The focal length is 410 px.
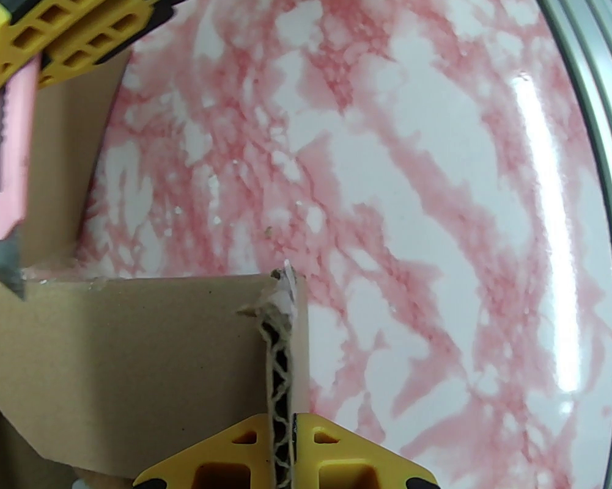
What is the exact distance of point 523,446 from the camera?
227 mm

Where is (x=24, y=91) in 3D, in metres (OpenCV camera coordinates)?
(-0.095, -0.051, 0.106)

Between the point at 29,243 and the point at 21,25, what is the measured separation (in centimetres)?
25.7

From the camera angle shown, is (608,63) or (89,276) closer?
(608,63)

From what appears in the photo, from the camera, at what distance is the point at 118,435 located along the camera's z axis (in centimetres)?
11.8

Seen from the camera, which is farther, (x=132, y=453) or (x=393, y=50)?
(x=393, y=50)

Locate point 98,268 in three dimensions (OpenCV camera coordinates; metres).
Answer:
(-0.186, 0.024, 0.336)

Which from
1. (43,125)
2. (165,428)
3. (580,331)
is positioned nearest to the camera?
(165,428)

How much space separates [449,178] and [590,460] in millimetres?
240

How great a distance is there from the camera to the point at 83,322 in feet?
0.389

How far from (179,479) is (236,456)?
13 mm

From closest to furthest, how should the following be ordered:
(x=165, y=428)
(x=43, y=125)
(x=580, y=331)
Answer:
(x=165, y=428) < (x=580, y=331) < (x=43, y=125)

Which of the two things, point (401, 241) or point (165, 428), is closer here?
point (165, 428)

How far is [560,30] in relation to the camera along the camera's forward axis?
24.0cm

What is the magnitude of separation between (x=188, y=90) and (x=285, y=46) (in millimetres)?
91

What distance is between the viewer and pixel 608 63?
22.7 centimetres

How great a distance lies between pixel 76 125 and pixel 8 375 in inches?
10.16

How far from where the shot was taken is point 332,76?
11.36 inches

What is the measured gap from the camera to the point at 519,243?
242 millimetres

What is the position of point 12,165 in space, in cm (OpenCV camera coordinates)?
(-9.8, -2.6, 10.9)

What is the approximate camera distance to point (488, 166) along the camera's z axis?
25.2cm

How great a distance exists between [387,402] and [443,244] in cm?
11.1

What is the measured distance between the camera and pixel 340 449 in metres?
0.074
